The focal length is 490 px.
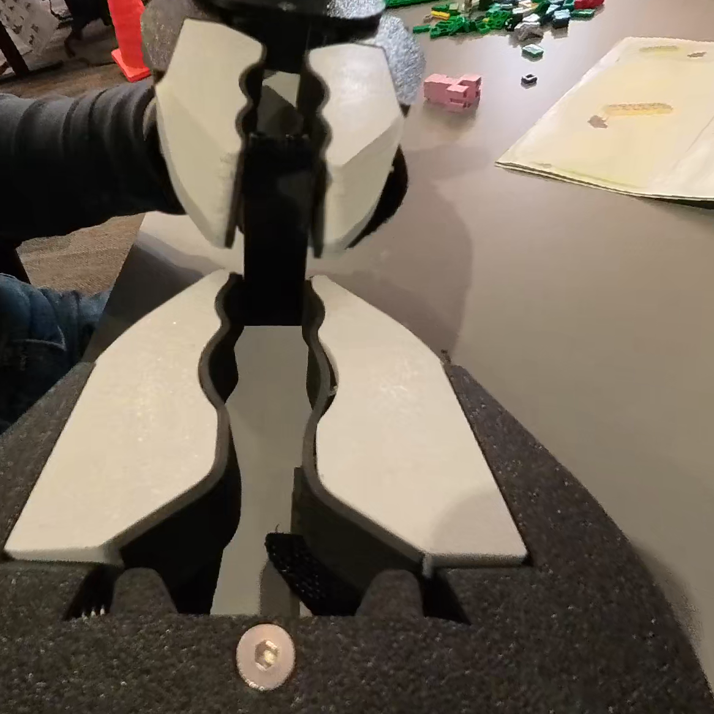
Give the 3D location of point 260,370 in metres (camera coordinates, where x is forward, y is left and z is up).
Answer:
(0.241, 0.051, -0.006)

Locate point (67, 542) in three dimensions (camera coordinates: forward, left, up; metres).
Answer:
(0.060, 0.038, -0.024)

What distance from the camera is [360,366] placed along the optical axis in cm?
9.5

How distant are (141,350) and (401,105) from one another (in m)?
0.10

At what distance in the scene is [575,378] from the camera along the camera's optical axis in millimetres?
222

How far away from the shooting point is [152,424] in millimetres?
77

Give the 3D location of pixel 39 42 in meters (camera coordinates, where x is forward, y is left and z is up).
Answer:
(2.498, 1.897, 1.876)

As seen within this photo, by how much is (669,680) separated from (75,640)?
0.203 feet

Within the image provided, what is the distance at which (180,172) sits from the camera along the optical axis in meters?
0.11

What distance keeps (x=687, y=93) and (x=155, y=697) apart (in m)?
0.41

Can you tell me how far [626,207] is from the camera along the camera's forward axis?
0.28m

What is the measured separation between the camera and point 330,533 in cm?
7.4

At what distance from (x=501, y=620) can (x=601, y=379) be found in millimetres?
177

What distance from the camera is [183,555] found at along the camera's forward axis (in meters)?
0.07

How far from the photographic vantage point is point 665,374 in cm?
21.9

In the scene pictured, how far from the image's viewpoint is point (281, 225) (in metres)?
0.11
